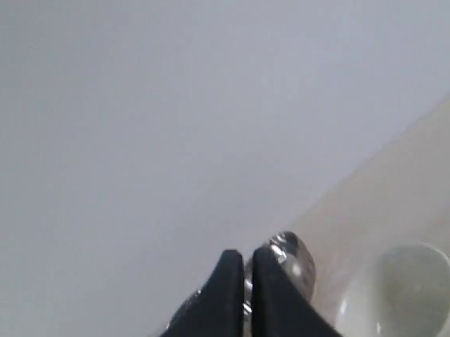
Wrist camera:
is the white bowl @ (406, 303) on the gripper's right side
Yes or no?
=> yes
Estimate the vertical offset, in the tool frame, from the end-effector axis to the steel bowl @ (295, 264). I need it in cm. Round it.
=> down 22 cm
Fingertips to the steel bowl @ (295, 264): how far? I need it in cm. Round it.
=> 41 cm
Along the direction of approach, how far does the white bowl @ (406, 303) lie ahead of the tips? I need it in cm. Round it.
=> 23 cm
